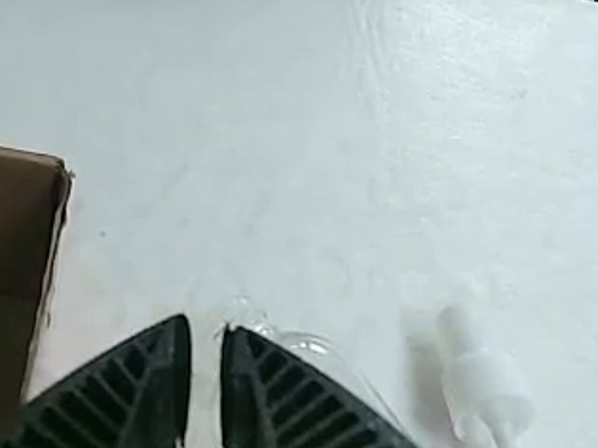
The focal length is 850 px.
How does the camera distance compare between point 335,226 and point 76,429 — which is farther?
point 335,226

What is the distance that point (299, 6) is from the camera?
1.322 ft

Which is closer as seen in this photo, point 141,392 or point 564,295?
point 141,392

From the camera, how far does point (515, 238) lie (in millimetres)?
329

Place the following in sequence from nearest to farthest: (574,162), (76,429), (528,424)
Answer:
(76,429) < (528,424) < (574,162)

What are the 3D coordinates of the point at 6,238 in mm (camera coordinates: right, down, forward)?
(-84, 4, 241)

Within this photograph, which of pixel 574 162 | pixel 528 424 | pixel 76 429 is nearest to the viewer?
pixel 76 429

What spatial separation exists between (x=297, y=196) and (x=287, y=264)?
3.4 cm

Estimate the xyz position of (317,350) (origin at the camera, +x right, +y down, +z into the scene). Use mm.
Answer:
(6, 39, 268)

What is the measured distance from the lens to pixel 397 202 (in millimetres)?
326

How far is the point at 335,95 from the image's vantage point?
36.1 centimetres

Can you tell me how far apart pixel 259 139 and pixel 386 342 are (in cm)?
9.8

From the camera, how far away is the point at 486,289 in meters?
0.31

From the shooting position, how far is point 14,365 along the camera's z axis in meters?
0.24

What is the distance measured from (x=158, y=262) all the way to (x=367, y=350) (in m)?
0.07

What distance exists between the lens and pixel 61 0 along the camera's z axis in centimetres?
35.8

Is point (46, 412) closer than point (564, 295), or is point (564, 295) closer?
point (46, 412)

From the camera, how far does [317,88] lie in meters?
0.36

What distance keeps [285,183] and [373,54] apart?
104 millimetres

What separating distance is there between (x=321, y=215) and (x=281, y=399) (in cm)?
19.5

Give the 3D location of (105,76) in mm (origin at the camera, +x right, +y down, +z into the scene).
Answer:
(-76, -58, 331)

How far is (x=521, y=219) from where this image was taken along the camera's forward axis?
1.111ft

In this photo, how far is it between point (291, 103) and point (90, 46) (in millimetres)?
85
